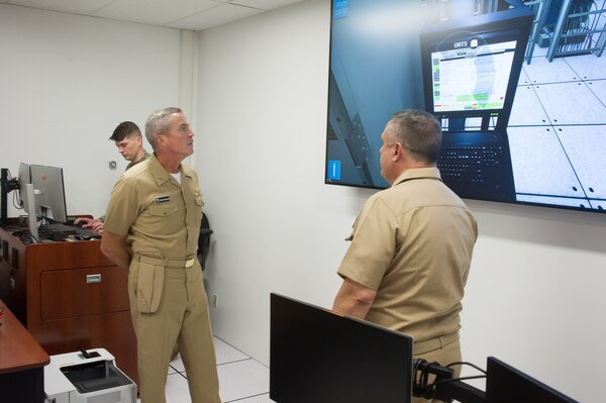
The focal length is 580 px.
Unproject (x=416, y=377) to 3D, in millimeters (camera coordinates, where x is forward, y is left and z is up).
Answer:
(1371, -269, -416)

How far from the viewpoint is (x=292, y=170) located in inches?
156

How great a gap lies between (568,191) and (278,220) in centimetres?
220

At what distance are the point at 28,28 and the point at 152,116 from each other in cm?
221

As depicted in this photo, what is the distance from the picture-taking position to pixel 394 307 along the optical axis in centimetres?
181

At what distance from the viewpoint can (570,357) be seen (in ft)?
7.75

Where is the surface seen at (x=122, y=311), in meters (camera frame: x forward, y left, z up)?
(3.59, 1.12, -0.68)

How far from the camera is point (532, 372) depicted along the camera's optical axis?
8.19 ft

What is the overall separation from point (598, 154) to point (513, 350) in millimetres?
954

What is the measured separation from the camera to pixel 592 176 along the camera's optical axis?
7.18ft

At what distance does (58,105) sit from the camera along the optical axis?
14.9 ft

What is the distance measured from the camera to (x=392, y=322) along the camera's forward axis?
1.80 m

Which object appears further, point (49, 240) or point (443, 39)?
point (49, 240)

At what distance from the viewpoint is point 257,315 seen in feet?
14.1

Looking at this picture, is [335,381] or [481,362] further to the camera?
[481,362]

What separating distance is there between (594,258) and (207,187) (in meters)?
3.33

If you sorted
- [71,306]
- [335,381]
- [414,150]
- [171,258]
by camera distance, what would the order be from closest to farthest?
1. [335,381]
2. [414,150]
3. [171,258]
4. [71,306]

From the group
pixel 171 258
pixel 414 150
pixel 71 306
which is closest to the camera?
pixel 414 150

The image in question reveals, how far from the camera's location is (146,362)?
280cm

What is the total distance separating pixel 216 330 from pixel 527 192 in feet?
10.2

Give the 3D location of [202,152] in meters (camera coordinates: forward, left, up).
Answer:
(5.02, 0.87, 0.43)

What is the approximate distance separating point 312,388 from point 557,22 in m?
1.74

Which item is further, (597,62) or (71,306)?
(71,306)
